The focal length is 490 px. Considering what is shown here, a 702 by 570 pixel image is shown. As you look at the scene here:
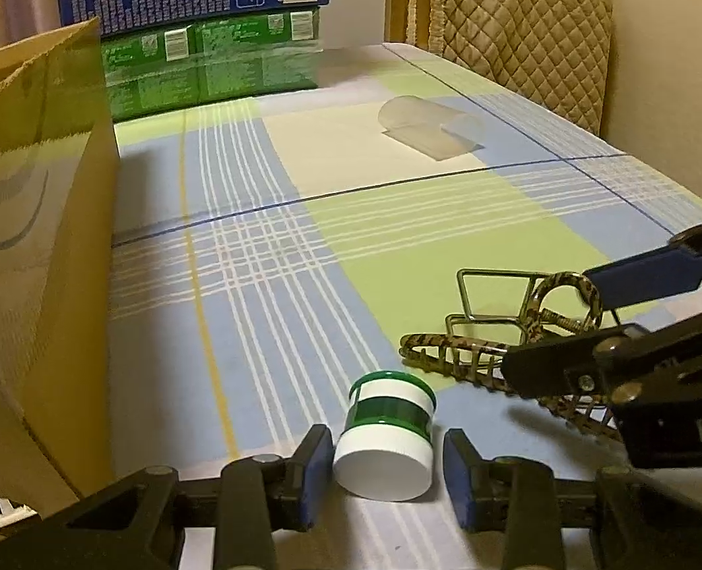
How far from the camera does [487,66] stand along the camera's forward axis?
72.1cm

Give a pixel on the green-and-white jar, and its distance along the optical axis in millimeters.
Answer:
[387, 443], 133 millimeters

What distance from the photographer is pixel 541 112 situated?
0.48 meters

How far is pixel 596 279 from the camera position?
0.17 metres

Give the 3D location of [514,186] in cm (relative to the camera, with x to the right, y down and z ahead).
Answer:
(11.6, -7.2, 33.7)

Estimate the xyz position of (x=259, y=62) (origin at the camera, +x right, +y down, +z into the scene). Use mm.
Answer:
(-100, -237, 483)

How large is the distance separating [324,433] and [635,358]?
8.8 centimetres

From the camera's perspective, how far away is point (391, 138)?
405mm

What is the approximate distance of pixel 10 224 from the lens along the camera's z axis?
0.373 feet

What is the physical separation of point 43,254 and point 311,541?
0.423 ft

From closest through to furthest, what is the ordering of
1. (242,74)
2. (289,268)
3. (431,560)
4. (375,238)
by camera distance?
(431,560) < (289,268) < (375,238) < (242,74)

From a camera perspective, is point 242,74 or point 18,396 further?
point 242,74

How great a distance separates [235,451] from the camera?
0.558 ft

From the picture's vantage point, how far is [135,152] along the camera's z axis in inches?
15.77

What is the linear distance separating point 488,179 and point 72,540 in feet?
1.11

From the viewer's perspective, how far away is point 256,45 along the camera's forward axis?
46.9 cm

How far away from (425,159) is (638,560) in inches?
13.65

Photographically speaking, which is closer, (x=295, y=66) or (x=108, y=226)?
(x=108, y=226)
